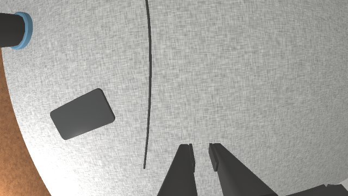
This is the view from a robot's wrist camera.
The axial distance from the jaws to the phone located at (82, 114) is 22.1 cm.
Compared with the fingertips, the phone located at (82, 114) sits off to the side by 20.7 cm to the left.
